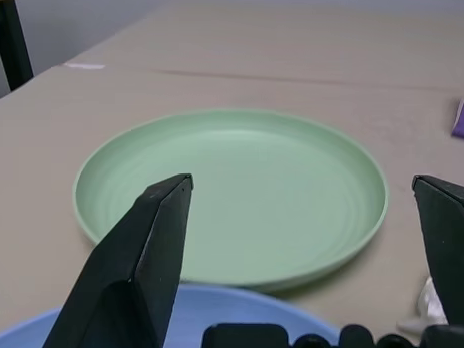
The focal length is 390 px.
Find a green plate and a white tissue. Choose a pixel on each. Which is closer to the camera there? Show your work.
Green plate: pixel (290, 199), depth ≈ 25.7 cm
White tissue: pixel (428, 306), depth ≈ 19.2 cm
Comparison: 19.2 < 25.7
Closer to the camera: white tissue
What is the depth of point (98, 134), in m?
0.334
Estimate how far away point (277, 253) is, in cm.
21.3
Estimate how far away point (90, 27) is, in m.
1.387
